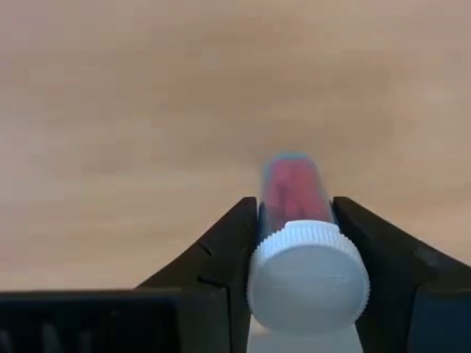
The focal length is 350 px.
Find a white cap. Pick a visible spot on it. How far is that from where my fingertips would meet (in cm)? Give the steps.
Where the fingertips would meet: pixel (305, 217), depth ~ 10.9 cm
White cap: pixel (309, 284), depth ~ 7.3 cm
Forward = object depth - fingertip depth = 7.3 - 10.9 = -3.6 cm
Right of the fingertips ~ -0.3 cm
Down from the fingertips ~ 0.8 cm
Straight-line distance = sqrt(forward**2 + right**2 + down**2) = sqrt((-3.6)**2 + (-0.3)**2 + 0.8**2) = 3.7 cm
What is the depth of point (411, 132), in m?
0.135
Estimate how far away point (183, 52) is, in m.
0.120
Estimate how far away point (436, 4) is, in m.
0.119
